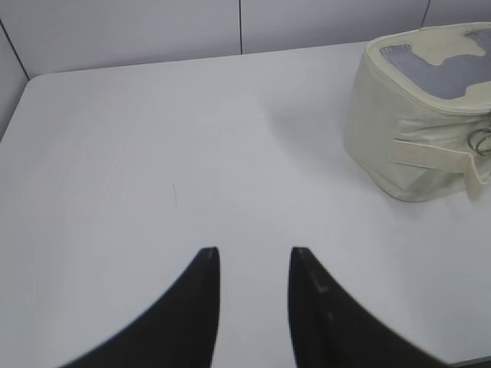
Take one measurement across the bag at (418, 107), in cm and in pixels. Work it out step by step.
True size ≈ 20.0 cm
Edges: (418, 30), (418, 201)
Apparent size = 201 − 30 = 171 px
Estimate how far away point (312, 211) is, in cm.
44.7
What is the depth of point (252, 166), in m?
0.50
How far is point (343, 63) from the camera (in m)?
0.68
